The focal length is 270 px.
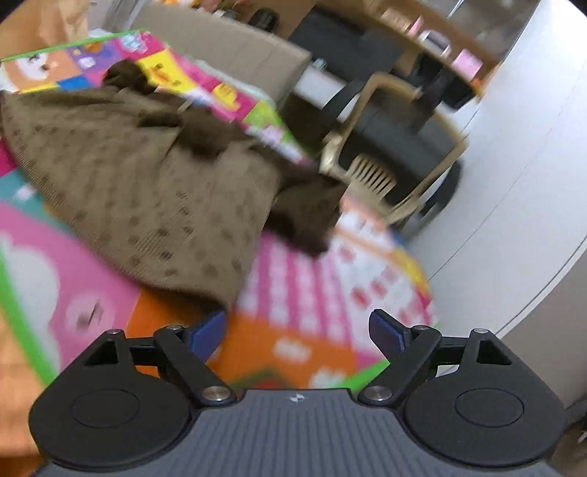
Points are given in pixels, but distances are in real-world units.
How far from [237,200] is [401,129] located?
91.1 cm

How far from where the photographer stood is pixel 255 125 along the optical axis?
0.843 meters

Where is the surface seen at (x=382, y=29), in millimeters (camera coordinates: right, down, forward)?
(546, -1440, 1276)

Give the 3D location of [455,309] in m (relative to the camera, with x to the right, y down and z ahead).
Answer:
(0.373, 0.138, 0.563)

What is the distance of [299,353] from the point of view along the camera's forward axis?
0.225 metres

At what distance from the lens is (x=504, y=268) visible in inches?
18.41

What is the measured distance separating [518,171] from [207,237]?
805 mm

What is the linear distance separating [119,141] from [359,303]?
0.344 m

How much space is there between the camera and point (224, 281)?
0.666ft

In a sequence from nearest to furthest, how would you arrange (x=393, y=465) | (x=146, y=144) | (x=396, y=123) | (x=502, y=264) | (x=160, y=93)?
(x=393, y=465), (x=146, y=144), (x=160, y=93), (x=502, y=264), (x=396, y=123)

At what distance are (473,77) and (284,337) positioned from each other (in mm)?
1980

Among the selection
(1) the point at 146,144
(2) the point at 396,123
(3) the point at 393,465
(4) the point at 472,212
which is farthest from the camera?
(2) the point at 396,123

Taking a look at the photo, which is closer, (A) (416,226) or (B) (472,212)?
(B) (472,212)

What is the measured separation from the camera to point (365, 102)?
93.2 cm

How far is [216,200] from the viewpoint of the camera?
262 mm

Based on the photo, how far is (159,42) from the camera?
57.3 centimetres

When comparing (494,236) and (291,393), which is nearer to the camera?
(291,393)

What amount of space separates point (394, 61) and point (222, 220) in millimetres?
1789

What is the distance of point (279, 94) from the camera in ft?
4.160

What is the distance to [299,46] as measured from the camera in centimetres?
141.3

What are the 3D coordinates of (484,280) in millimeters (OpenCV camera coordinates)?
(423, 67, 518)

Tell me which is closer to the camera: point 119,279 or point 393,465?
point 393,465

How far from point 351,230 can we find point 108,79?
549mm
